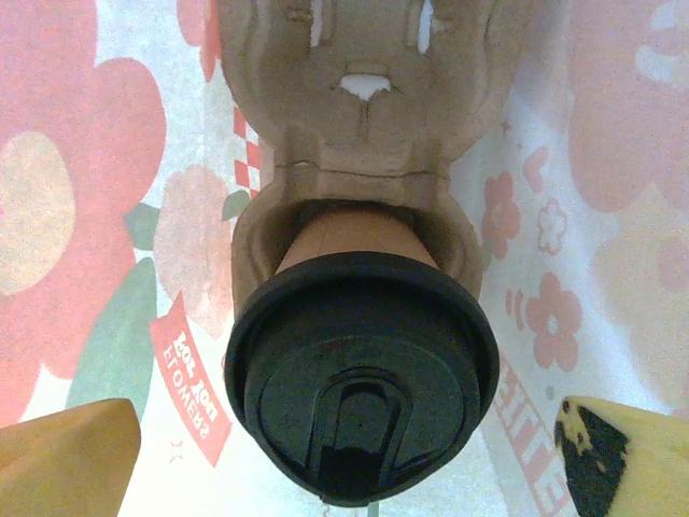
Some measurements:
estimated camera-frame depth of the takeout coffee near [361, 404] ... 5 in
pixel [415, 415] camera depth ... 5 in
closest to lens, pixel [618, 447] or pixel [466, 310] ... pixel [618, 447]
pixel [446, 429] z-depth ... 5 in
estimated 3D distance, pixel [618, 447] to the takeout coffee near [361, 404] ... 3 in
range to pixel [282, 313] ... 5 in
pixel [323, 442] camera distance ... 5 in
